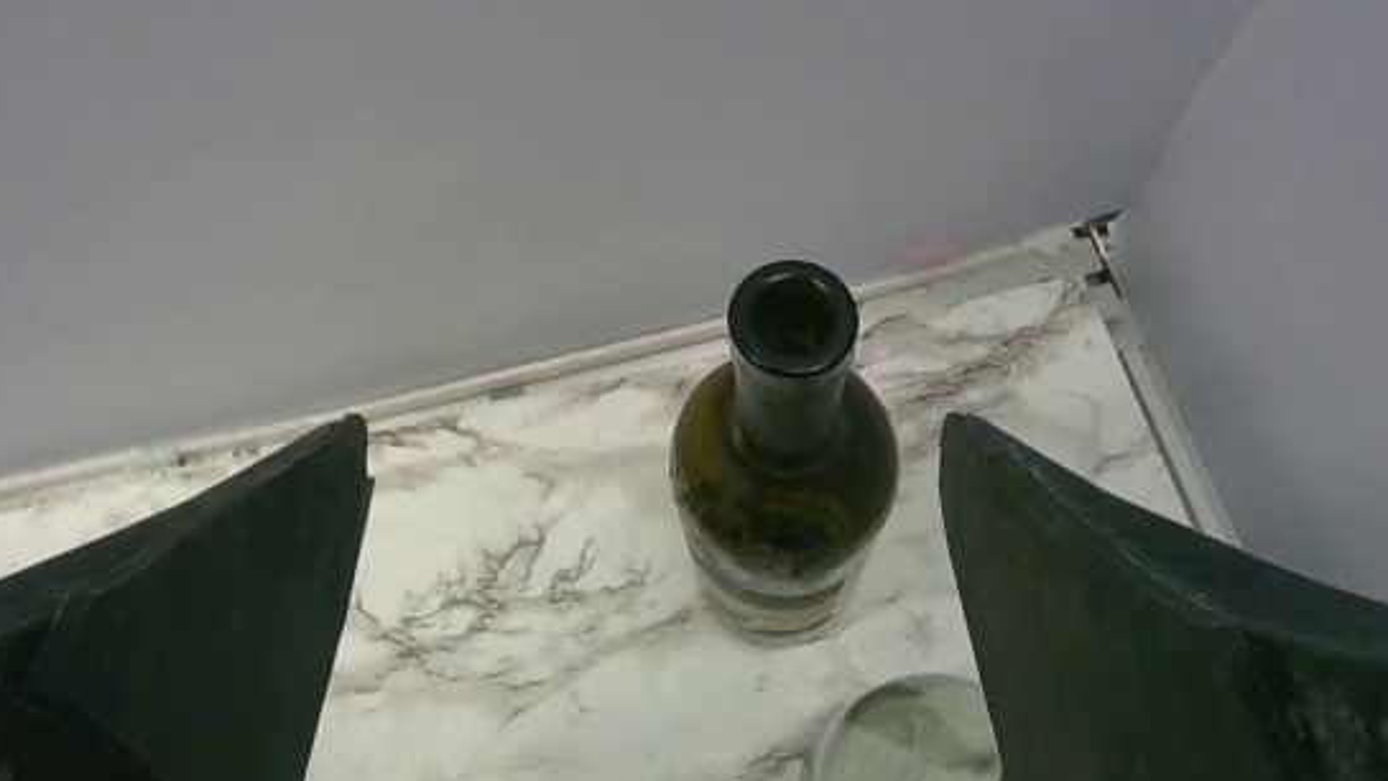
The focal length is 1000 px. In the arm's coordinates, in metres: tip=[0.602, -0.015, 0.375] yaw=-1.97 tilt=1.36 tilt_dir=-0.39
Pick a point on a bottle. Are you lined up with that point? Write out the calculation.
Bottle: at (787, 445)
Where the gripper would land, going straight down: (723, 712)
Error right in the image ~ 0.026 m
Error up in the image ~ 0.039 m
Image right, in the arm's axes = (cos(yaw), sin(yaw)) = (cos(-1.97), sin(-1.97)) = (-0.389, -0.921)
Image up, in the arm's axes = (-sin(yaw), cos(yaw)) = (0.921, -0.389)
Move = error right * image right + error up * image up = 0.026 * (-0.389, -0.921) + 0.039 * (0.921, -0.389) = (0.026, -0.039) m
Target = tip + move = (0.602, -0.015) + (0.026, -0.039) = (0.628, -0.054) m
Distance to move = sqrt(0.026**2 + (-0.039)**2) = 0.047 m
Lined up (within 0.02 m)? 0.047 >= 0.02, so no
